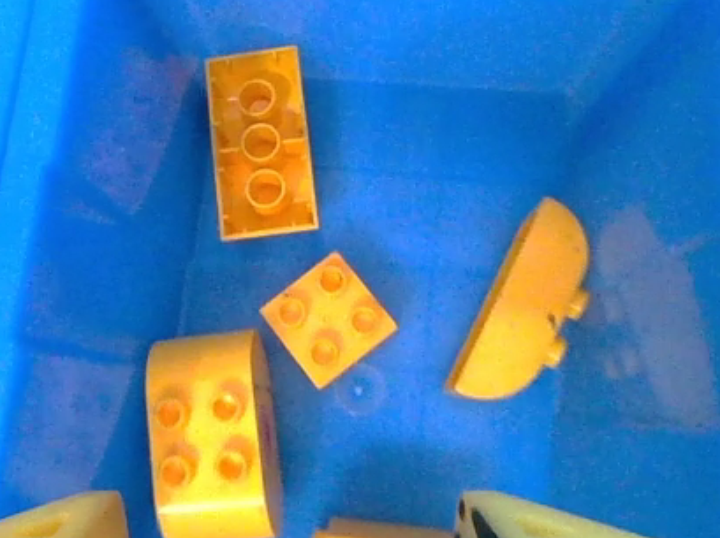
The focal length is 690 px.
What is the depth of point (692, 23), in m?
0.15
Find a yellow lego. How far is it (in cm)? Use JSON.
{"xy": [257, 115], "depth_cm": 22.7}
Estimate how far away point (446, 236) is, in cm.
23.5
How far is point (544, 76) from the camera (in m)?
0.23
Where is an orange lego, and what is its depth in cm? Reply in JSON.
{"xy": [328, 317], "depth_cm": 21.8}
